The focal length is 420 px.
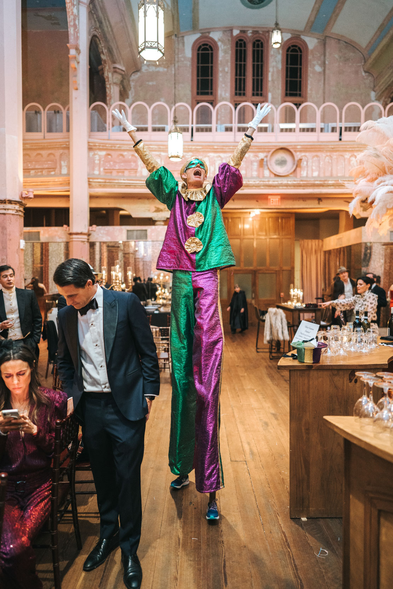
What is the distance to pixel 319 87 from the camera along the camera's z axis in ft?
42.8

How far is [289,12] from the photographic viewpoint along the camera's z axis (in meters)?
12.1

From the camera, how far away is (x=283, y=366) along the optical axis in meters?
2.44

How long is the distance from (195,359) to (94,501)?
46.4 inches

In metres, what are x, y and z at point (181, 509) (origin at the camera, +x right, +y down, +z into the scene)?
(-0.09, 1.36, 2.64)

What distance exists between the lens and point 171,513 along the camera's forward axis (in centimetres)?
260

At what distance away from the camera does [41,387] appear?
2.10m

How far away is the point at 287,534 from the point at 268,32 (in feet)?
46.5

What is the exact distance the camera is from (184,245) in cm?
262

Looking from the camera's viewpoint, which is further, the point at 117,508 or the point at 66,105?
the point at 66,105

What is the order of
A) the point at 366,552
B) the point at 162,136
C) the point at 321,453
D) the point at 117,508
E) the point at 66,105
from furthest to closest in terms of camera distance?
the point at 66,105 > the point at 162,136 > the point at 321,453 > the point at 117,508 > the point at 366,552

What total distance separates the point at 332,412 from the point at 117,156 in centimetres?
872

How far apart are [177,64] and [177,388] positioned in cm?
1280

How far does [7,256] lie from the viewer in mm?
6008

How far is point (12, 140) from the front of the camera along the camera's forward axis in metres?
6.05

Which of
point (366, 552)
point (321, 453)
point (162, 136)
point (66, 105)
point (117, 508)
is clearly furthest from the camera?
point (66, 105)

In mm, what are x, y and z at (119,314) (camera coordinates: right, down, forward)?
(-361, 92, 1964)

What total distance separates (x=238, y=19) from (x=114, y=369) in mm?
13770

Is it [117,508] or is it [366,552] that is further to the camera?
[117,508]

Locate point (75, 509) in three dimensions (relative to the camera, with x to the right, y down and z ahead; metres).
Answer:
(-0.65, 1.16, 2.24)

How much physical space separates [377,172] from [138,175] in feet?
24.1

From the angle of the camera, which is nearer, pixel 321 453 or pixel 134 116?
pixel 321 453

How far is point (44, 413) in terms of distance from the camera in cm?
200
